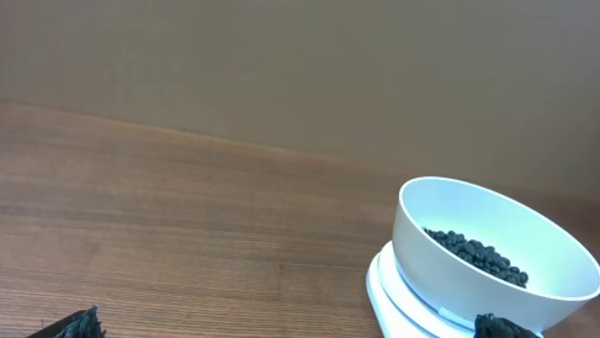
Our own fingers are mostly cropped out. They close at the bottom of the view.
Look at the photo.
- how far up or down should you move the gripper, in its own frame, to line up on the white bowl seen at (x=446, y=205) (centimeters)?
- down by 11.9 cm
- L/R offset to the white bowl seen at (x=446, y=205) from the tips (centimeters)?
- right by 15.2 cm
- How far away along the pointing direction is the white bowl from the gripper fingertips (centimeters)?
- about 29.2 cm
